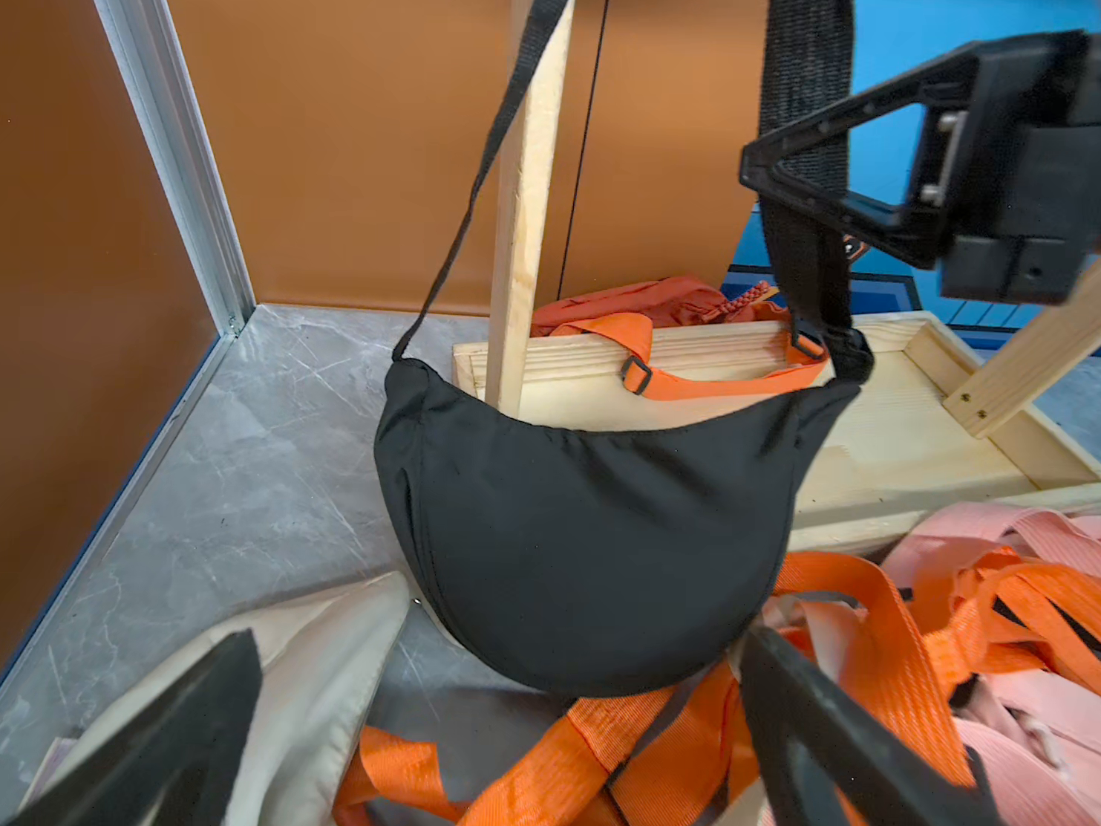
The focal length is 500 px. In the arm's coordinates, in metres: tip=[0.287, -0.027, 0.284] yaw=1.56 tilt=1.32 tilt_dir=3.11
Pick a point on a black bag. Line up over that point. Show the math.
Black bag: pixel (595, 551)
Spot straight below the gripper: below the picture
Offset right in the picture: about 0.069 m
Offset up in the picture: about 0.120 m
Picture right, in the arm's axes = (cos(yaw), sin(yaw)) = (cos(1.56), sin(1.56)) = (0.011, 1.000)
Picture up, in the arm's axes = (-sin(yaw), cos(yaw)) = (-1.000, 0.011)
Move = offset right * picture right + offset up * picture up = 0.069 * (0.011, 1.000) + 0.120 * (-1.000, 0.011) = (-0.119, 0.070) m
New position = tip + move = (0.287, -0.027) + (-0.119, 0.070) = (0.168, 0.043) m
Length of the move = sqrt((-0.119)^2 + 0.070^2) = 0.138 m
Lined up before moving (within 0.02 m)? 0.138 >= 0.02, so no
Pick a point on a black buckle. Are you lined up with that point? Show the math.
Black buckle: pixel (635, 362)
Spot straight below the gripper: below the picture
Offset right in the picture: about 0.149 m
Offset up in the picture: about 0.344 m
Picture right, in the arm's axes = (cos(yaw), sin(yaw)) = (cos(1.56), sin(1.56)) = (0.011, 1.000)
Picture up, in the arm's axes = (-sin(yaw), cos(yaw)) = (-1.000, 0.011)
Move = offset right * picture right + offset up * picture up = 0.149 * (0.011, 1.000) + 0.344 * (-1.000, 0.011) = (-0.342, 0.153) m
New position = tip + move = (0.287, -0.027) + (-0.342, 0.153) = (-0.055, 0.126) m
Length of the move = sqrt((-0.342)^2 + 0.153^2) = 0.375 m
Lined up (within 0.02 m)? 0.375 >= 0.02, so no
